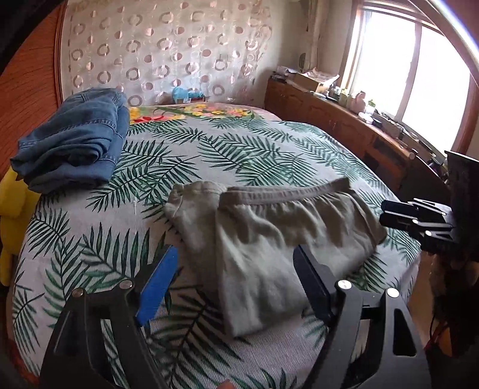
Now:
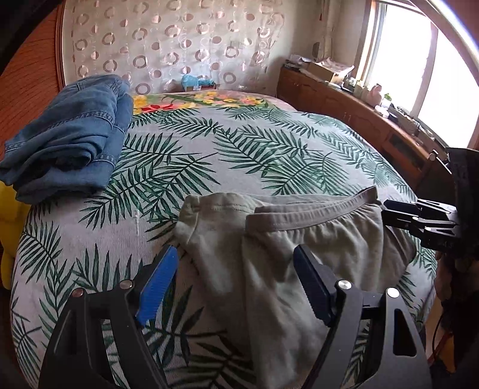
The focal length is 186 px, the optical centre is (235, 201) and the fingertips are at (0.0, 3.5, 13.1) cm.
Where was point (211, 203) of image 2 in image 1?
[192, 189]
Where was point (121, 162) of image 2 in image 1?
[121, 162]
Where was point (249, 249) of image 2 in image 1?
[219, 219]
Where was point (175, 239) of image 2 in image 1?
[165, 216]
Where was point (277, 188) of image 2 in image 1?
[249, 181]
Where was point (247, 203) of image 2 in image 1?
[220, 189]
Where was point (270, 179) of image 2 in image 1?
[243, 174]
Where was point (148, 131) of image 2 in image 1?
[143, 138]
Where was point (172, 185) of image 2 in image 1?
[163, 179]
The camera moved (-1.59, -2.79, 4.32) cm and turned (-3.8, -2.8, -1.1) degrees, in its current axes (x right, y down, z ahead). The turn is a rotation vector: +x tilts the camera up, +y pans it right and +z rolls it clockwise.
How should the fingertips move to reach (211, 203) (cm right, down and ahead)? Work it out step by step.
Same point in image 1: (192, 189)
Lens distortion: small
Without the rotation = (192, 189) rotated by (3.8, 2.8, 1.1) degrees = (202, 176)
Parallax in y = 176 - 203 = -27 px
Pixels from centre = 176 - 201 = -25 px
Depth = (focal length * move down - pixels from centre * move ahead) / parallax = (186 * (-2.79) - (-25) * 4.32) / (-27) = (-518.94 - (-108)) / (-27) = -410.94 / (-27) = 15.2 cm
Right of the camera = (x - centre x) * depth / focal length = (211 - 235) * 15.2 / 186 = -2.0 cm
Down from the camera = (y - centre y) * depth / focal length = (203 - 201) * 15.2 / 186 = 0.2 cm
From the fingertips = (right, down, depth) - fingertips = (-2.0, 0.2, 15.2) - (0.0, 3.5, 13.1) = (-2.0, -3.3, 2.1) cm
If I closed now, would that point be between the fingertips? no
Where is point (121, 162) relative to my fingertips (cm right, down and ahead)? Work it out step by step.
Same point in image 1: (121, 162)
Lens distortion: noticeable, but triangulation still works here
Without the rotation = (121, 162) rotated by (3.8, 2.8, 1.1) degrees = (132, 148)
Parallax in y = 148 - 162 = -14 px
Pixels from centre = 148 - 201 = -53 px
Depth = (focal length * move down - pixels from centre * move ahead) / parallax = (186 * (-2.79) - (-53) * 4.32) / (-14) = (-518.94 - (-228.96)) / (-14) = -289.98 / (-14) = 20.7 cm
Right of the camera: about -15.0 cm
Down from the camera: about -5.1 cm
From the fingertips = (right, down, depth) - fingertips = (-15.0, -5.1, 20.7) - (0.0, 3.5, 13.1) = (-15.0, -8.6, 7.6) cm
If I closed now, would that point be between the fingertips? no
